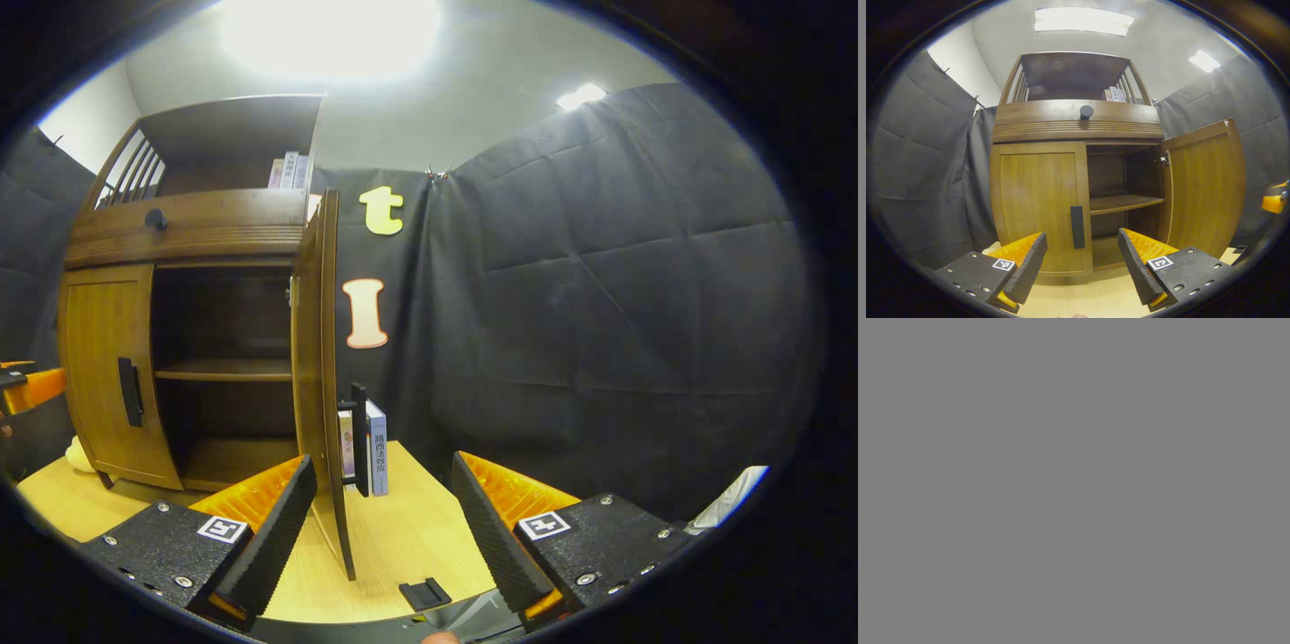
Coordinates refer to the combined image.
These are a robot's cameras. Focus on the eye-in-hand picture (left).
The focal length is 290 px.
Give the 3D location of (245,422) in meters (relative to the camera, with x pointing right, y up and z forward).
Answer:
(-0.558, -0.358, 0.707)

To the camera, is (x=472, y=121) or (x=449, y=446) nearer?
(x=449, y=446)

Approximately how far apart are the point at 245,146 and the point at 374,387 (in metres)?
1.199

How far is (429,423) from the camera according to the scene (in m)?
1.064

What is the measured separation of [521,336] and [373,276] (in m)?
0.758

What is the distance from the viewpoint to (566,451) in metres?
0.577

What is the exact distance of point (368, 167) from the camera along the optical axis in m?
1.311

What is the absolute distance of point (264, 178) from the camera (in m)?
0.676

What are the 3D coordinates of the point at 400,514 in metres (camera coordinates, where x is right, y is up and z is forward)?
(-0.042, -0.491, 0.510)

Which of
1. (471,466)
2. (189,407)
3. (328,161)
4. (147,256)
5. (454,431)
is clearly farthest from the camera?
(328,161)

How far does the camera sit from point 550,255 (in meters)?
0.714

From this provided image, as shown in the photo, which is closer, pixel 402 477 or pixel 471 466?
pixel 471 466

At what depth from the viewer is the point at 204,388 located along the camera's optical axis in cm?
65.6

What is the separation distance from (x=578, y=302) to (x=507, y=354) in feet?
0.907

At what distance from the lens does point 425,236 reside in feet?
4.357

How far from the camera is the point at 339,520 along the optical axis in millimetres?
191

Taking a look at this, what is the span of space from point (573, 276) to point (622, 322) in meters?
0.185

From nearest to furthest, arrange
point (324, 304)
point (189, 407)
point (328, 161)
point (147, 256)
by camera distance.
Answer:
point (324, 304) → point (147, 256) → point (189, 407) → point (328, 161)

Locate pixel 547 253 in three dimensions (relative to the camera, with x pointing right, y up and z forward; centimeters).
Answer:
(33.2, 21.1, 72.4)

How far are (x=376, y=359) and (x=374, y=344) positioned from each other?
0.267ft

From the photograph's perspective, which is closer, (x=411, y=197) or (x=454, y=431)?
(x=454, y=431)

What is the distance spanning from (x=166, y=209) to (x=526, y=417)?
1.007 metres

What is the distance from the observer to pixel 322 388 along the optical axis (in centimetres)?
20.4
